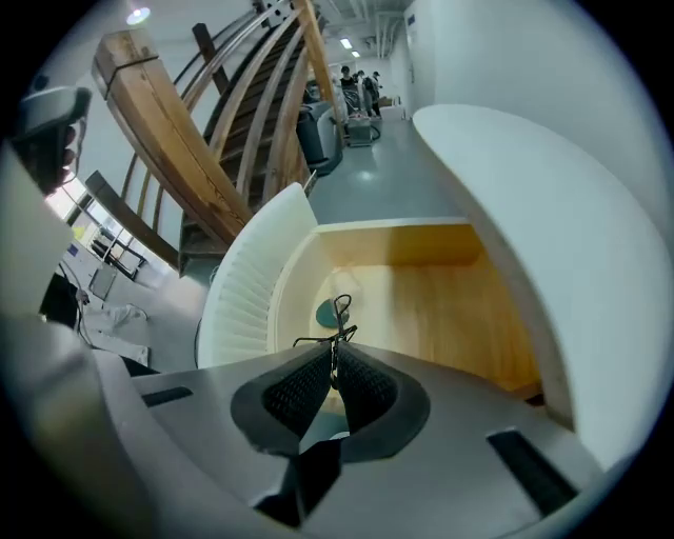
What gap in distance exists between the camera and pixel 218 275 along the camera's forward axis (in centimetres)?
13.0

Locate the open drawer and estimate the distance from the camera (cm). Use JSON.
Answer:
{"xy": [443, 301], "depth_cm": 23.2}

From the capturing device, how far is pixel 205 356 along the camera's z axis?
9.5 centimetres

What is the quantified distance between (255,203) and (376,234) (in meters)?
1.036

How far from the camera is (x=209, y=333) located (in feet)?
0.341

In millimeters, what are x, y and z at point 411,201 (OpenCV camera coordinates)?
(583, -515, 1123)

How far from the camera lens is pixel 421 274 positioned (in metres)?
0.266

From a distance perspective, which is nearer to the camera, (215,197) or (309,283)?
(309,283)

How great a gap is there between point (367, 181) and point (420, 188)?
19.75 inches

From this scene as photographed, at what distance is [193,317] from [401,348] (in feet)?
5.245

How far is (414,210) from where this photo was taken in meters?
1.068

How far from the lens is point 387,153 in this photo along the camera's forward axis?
1678 mm

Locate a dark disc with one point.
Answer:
(322,314)

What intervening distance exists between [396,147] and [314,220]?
7.475ft

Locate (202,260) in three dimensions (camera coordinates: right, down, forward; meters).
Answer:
(-1.358, -0.070, 1.333)

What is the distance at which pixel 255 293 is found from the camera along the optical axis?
0.532 ft

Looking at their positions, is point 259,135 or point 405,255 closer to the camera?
point 405,255

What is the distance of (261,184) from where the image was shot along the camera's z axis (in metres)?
0.974

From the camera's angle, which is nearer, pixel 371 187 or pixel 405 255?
pixel 405 255
